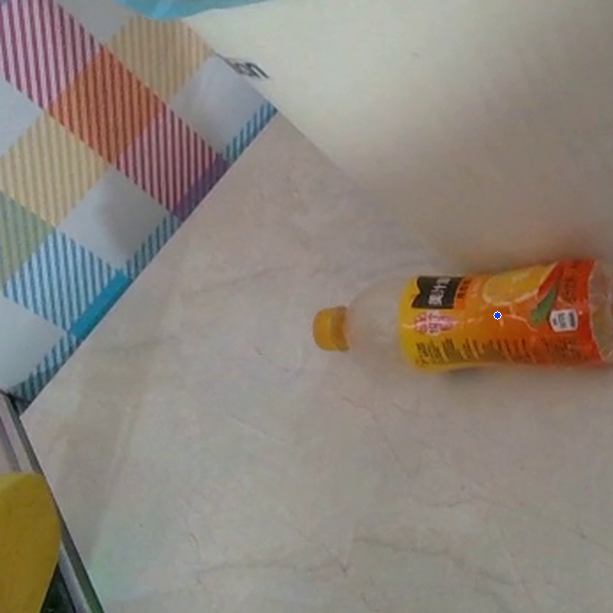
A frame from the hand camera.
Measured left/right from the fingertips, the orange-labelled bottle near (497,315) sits 57 mm to the right.
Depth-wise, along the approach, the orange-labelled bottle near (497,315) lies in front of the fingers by 267 mm.
